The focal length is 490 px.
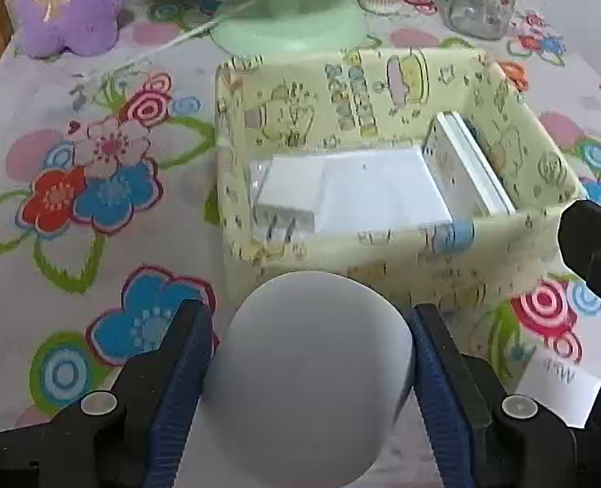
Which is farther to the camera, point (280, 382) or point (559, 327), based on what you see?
point (559, 327)

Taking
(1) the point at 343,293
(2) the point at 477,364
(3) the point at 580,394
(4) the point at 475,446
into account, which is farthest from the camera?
(3) the point at 580,394

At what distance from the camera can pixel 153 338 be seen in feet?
0.95

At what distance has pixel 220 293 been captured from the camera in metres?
0.31

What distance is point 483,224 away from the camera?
22.2 cm

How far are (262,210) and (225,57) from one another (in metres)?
0.23

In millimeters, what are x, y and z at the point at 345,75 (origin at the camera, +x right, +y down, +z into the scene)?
(30, -113, 312)

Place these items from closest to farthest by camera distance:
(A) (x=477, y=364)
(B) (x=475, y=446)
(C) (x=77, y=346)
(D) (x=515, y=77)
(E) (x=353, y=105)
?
(B) (x=475, y=446) < (A) (x=477, y=364) < (C) (x=77, y=346) < (E) (x=353, y=105) < (D) (x=515, y=77)

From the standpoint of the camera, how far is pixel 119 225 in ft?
1.11

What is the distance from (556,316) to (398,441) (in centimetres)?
14.8

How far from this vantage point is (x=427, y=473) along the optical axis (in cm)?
23.1

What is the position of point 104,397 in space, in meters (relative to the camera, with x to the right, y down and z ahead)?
(-0.036, 0.029, 0.082)

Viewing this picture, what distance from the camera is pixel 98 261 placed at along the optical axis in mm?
320

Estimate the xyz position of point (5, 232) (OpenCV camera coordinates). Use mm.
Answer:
(-231, -3, 329)

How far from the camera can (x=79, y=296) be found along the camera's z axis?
303 millimetres

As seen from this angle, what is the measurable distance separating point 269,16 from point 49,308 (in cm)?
35.9

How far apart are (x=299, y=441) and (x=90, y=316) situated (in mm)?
234

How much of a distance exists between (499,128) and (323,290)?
0.25m

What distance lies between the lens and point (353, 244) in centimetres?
21.2

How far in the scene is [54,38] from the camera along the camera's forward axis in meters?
0.44

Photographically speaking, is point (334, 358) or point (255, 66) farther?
point (255, 66)

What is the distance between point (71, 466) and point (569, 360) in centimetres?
30.8
